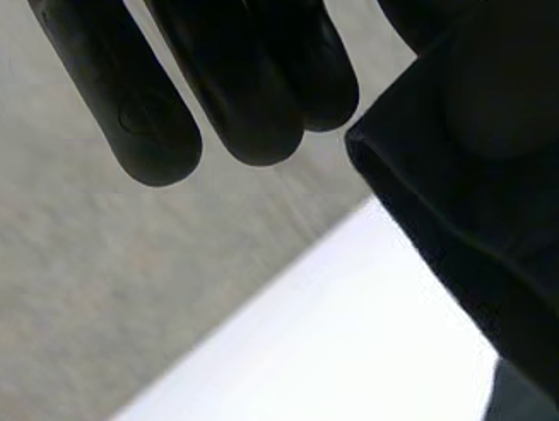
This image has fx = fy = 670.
Question: What distance separates the surface at (x=349, y=397) from the camera?
Answer: Depth: 50.7 centimetres.

Question: Does the surface at (x=277, y=403) appear deeper in the image than the surface at (x=335, y=170)? Return a boolean.
Answer: False

Question: Give the depth of the surface at (x=89, y=146) relative to the camera.
Answer: 71.3 centimetres.

Question: What distance is there between the surface at (x=89, y=146) and the surface at (x=335, y=170)?
Answer: Roughly 28.0 centimetres in a straight line.

Question: Which has more distance from the camera: the surface at (x=282, y=365) or the surface at (x=31, y=302)?
Answer: I think the surface at (x=31, y=302).

